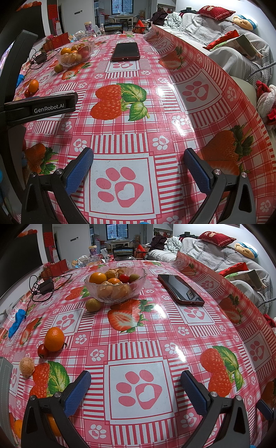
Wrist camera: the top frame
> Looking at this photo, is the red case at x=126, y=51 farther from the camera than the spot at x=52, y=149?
yes
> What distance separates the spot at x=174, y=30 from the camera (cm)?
142.5 centimetres
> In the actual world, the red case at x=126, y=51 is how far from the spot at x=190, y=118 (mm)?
254 millimetres
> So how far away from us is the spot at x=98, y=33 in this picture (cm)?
82.5 centimetres
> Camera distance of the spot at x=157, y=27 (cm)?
35.8 centimetres
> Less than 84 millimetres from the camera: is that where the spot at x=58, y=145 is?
no
